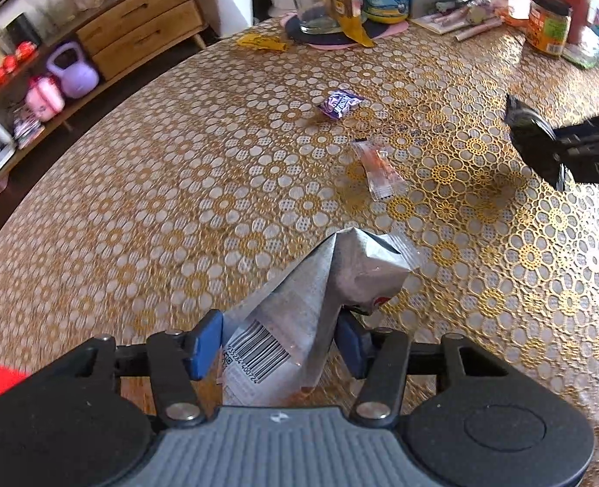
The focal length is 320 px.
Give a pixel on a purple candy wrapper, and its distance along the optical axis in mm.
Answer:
[341, 103], 267 mm

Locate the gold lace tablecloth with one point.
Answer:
(178, 192)

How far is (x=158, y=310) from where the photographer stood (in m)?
0.21

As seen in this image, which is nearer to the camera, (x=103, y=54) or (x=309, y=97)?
(x=309, y=97)

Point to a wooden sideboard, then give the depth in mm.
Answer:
(139, 31), 1026 mm

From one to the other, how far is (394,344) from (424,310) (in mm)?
103

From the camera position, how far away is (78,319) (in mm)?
222

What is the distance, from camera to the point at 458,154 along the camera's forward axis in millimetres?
234

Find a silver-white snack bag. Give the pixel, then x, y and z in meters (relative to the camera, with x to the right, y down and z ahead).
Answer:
(308, 296), at (0.004, 0.022, 0.134)

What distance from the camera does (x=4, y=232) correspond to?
30.0 centimetres

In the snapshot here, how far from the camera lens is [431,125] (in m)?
0.25

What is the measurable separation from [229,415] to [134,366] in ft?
0.14

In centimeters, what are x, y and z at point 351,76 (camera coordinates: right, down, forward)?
(5.5, -17.1, 30.0)

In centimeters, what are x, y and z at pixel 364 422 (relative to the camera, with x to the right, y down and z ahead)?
(1.4, 3.6, 5.8)

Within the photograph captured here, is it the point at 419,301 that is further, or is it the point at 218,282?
the point at 218,282

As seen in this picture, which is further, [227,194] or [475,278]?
[227,194]

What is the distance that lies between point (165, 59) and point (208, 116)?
1423 mm

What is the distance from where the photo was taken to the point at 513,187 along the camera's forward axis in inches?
8.35

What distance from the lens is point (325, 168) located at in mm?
248

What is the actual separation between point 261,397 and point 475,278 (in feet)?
0.49

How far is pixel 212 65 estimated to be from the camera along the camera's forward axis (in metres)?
0.36
